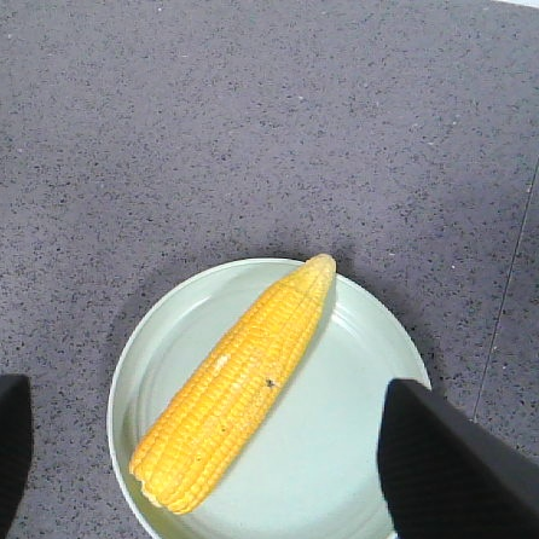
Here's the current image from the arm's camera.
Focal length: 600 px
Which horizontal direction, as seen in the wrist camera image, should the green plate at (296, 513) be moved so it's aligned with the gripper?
Left.
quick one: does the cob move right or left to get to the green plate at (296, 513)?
Right.
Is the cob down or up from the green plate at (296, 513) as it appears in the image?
Up.
